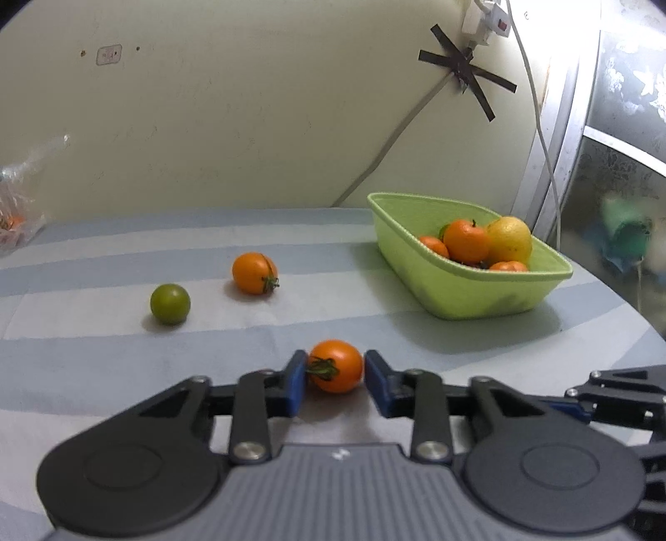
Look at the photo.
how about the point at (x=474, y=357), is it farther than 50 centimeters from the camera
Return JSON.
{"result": false}
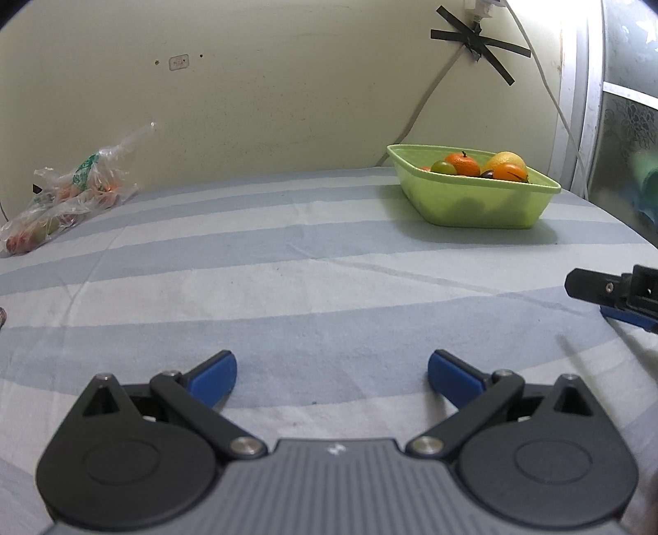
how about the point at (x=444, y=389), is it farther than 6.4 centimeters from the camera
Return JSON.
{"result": true}
